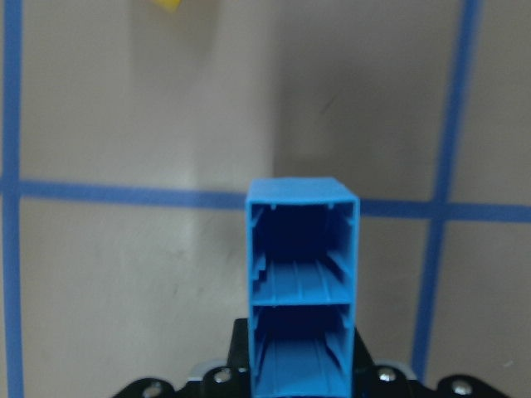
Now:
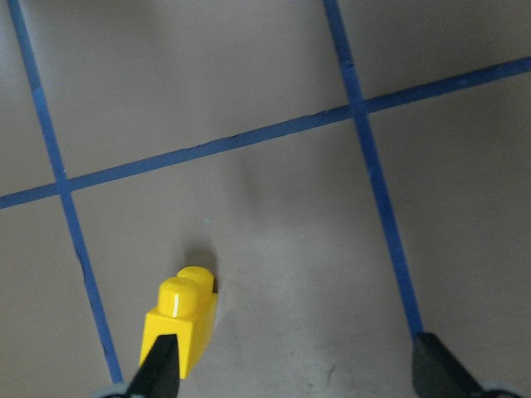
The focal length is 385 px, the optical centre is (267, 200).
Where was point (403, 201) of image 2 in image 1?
out of view
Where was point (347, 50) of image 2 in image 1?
out of view
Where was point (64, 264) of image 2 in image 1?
out of view
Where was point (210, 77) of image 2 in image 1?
out of view
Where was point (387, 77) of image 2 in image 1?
out of view
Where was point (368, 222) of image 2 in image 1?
out of view
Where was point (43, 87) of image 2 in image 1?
out of view
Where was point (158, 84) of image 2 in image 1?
out of view
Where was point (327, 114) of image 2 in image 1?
out of view
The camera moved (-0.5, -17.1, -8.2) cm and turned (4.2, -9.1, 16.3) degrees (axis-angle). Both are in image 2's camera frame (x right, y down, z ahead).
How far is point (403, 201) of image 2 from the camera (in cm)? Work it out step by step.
Match in image 1: out of view, so can't triangulate
Depth ≈ 27.2 cm
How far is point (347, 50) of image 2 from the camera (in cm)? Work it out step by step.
Match in image 1: out of view, so can't triangulate
Depth ≈ 27.0 cm
